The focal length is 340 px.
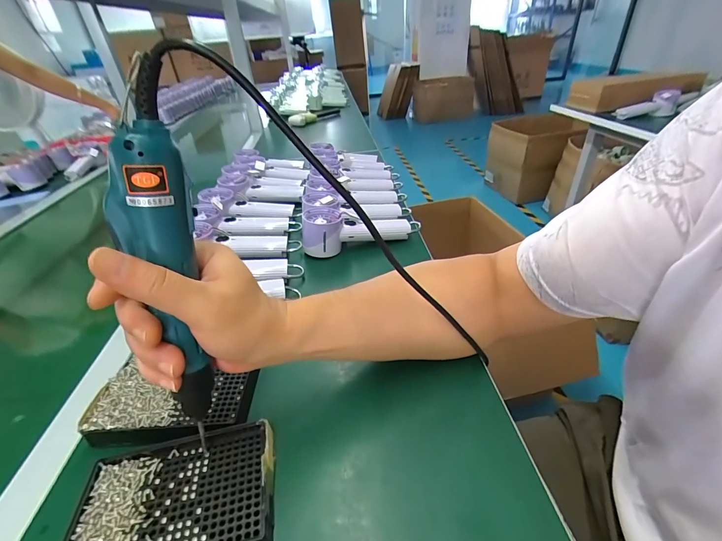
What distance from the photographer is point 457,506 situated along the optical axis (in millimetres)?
252

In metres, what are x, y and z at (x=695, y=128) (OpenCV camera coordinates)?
(0.200, -0.085, 0.204)

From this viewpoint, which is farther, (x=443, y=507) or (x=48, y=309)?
(x=48, y=309)

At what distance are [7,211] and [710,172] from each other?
137.9 cm

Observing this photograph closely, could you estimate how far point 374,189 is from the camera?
0.708 metres

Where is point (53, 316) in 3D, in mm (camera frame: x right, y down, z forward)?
(-1149, 172, 1275)

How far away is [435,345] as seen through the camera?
1.076ft

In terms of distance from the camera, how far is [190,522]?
24.4 cm

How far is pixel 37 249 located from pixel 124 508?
4.560ft

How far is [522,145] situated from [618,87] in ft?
3.945

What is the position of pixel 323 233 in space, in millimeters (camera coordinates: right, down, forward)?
(-57, -57, 520)

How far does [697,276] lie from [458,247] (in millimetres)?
1546

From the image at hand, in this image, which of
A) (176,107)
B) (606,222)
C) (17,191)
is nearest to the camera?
(606,222)

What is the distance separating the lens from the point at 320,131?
5.025ft

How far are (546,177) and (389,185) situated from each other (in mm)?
2161

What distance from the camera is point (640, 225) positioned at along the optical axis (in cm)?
22.9

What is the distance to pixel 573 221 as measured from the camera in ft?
0.905

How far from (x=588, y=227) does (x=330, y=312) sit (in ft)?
0.692

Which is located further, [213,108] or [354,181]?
[213,108]

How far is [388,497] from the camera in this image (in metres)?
0.260

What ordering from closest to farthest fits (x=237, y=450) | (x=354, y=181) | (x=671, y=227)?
(x=671, y=227) → (x=237, y=450) → (x=354, y=181)

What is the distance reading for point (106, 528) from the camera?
24.0cm

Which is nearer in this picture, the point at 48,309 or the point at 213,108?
the point at 48,309
